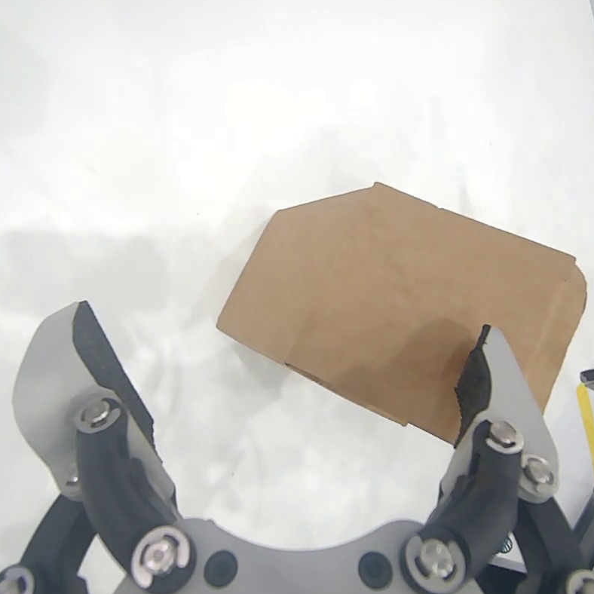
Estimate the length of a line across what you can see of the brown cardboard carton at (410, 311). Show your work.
Actual size ~ 15.0 cm
Edges: (253, 251), (559, 368)
Apparent size = sqrt((559 - 253)**2 + (368 - 251)**2) = 328 px
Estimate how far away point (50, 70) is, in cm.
14.6
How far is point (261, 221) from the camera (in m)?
0.206
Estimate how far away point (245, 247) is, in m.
0.203
